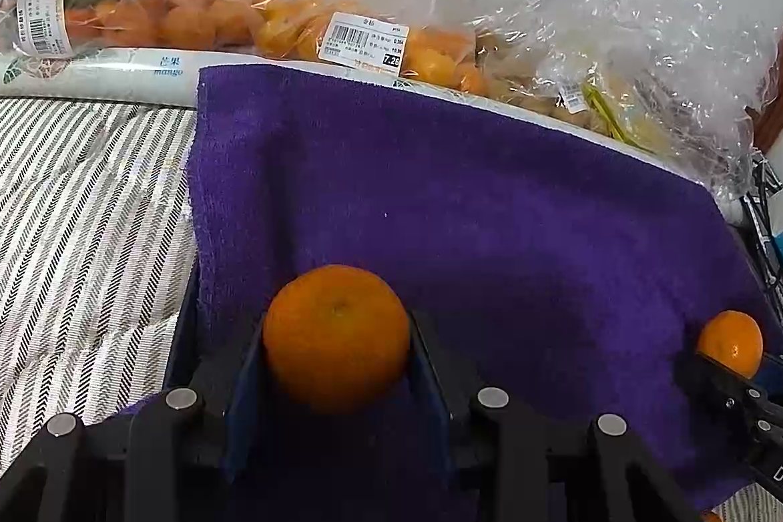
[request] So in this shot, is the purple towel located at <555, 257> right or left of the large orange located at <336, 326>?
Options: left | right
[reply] right
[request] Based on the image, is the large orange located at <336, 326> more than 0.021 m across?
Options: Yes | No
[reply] Yes
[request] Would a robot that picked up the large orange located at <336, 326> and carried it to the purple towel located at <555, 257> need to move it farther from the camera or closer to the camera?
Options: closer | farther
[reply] farther
